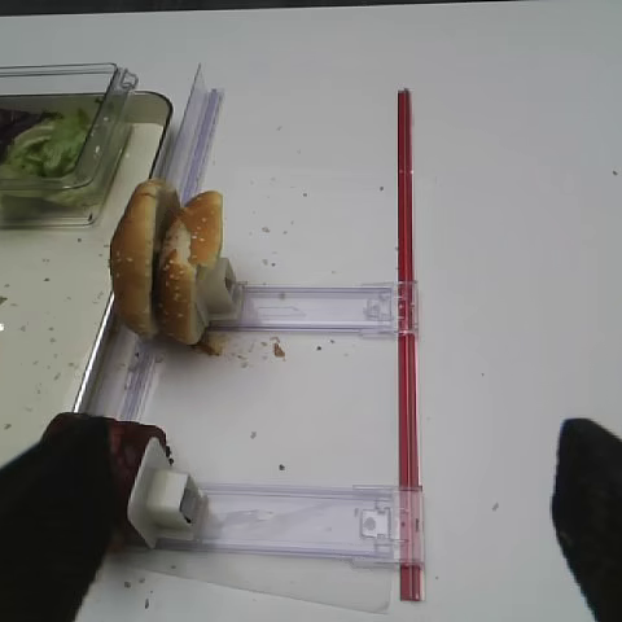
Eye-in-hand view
How far away from the fingertips is the red strip at [407, 357]? Report lengths in centimeters. Tell me briefly.

About 25.3 cm straight-line.

